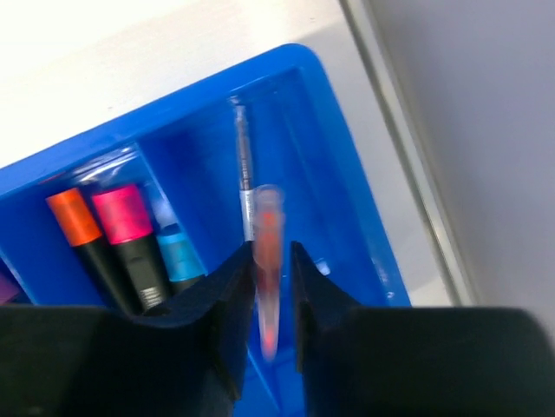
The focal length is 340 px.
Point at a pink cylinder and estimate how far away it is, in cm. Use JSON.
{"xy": [120, 206], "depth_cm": 20.4}
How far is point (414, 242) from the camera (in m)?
0.265
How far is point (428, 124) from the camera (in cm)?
25.8
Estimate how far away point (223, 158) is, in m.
0.226
